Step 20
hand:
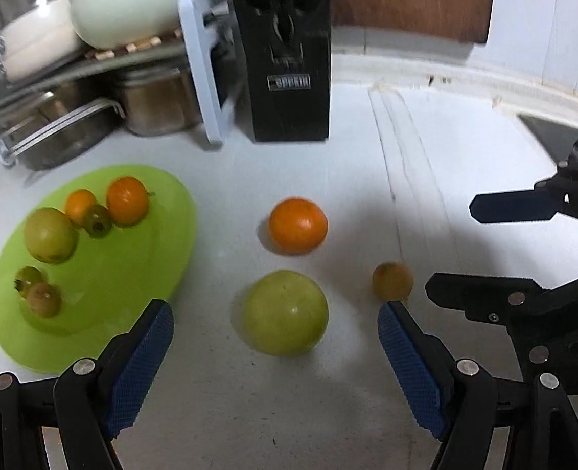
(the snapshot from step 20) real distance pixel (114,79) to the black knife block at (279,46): 21 cm
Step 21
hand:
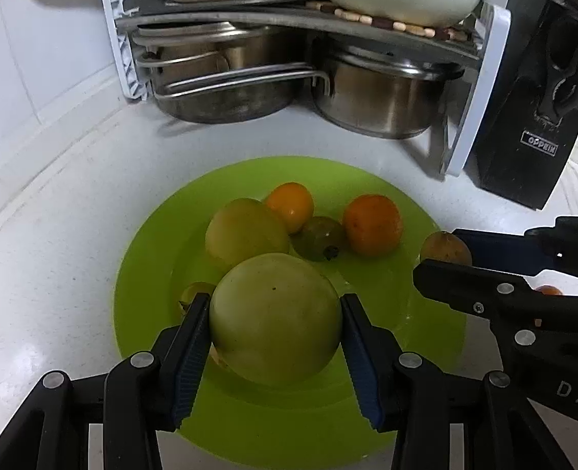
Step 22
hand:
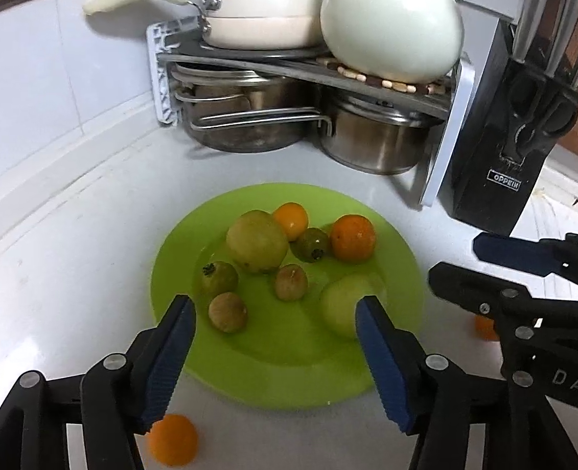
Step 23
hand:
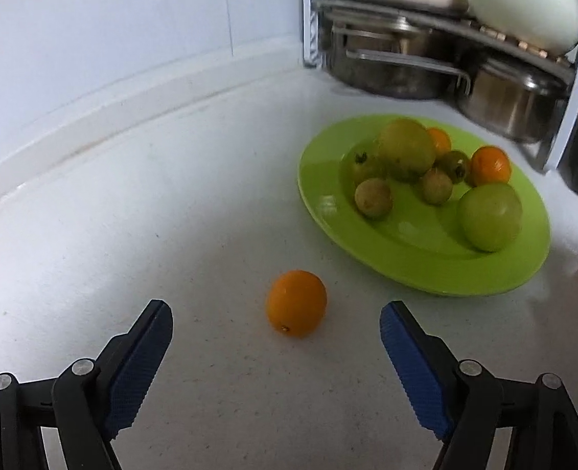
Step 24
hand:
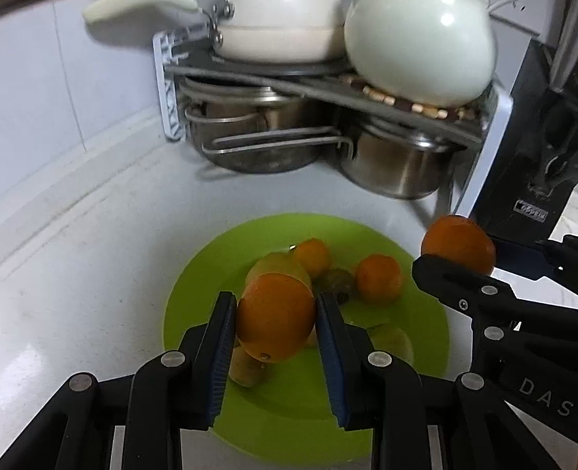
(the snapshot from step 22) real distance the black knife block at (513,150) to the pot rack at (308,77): 23 cm
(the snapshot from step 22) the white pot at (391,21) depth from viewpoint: 22 cm
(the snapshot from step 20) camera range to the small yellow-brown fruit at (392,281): 19 cm
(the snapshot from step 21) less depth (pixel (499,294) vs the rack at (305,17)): Pixel (499,294)
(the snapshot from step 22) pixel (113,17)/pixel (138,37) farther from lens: Pixel (138,37)
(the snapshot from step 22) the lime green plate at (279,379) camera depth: 19 cm
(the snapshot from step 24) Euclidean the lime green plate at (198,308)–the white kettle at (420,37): 28 cm
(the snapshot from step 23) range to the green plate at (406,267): 18 cm
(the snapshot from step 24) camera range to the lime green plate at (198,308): 23 cm
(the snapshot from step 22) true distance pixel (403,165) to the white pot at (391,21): 20 cm
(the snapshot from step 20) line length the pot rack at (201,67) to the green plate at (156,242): 16 cm
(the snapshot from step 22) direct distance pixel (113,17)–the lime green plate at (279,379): 45 cm
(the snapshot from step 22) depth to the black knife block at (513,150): 26 cm
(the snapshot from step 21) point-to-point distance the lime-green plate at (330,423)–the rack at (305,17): 27 cm
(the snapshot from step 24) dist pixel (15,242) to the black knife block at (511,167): 54 cm
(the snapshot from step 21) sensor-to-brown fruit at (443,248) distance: 13 cm
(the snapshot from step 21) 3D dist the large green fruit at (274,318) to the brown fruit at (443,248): 9 cm
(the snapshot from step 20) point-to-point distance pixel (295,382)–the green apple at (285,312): 5 cm
